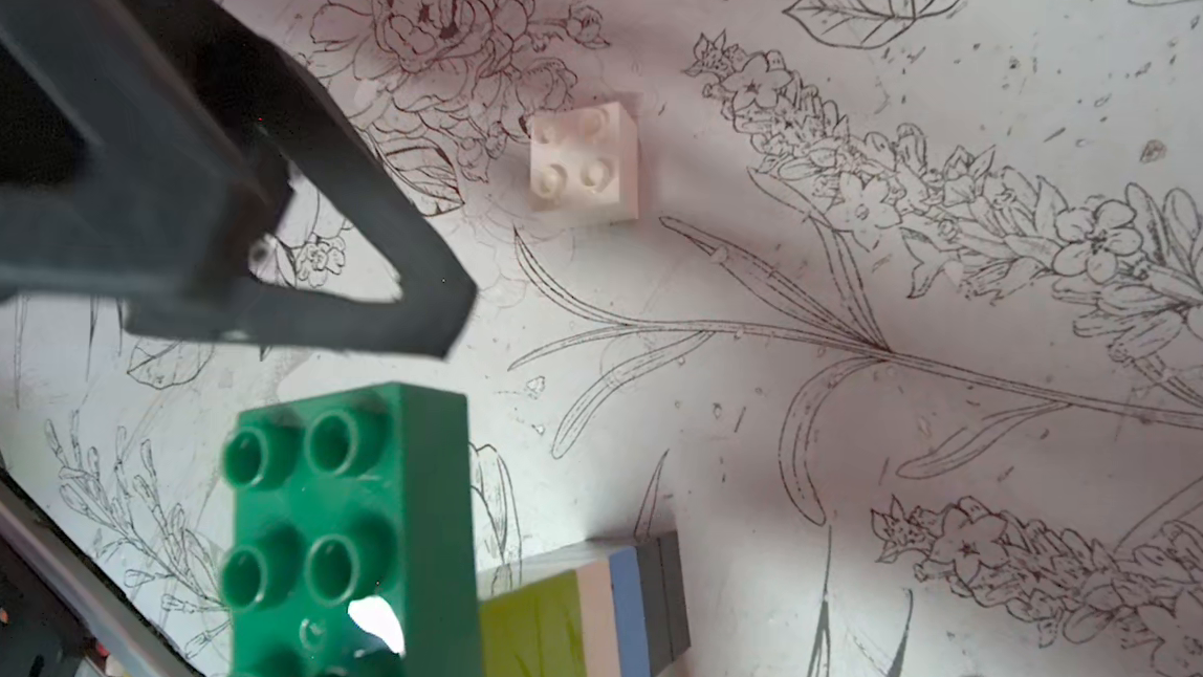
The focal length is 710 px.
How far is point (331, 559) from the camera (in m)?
0.086
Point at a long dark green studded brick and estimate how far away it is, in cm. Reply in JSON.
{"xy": [346, 470], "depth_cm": 8.5}
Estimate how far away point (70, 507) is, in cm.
31.4
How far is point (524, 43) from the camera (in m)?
0.269
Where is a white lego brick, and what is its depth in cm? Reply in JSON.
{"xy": [584, 142], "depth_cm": 23.1}
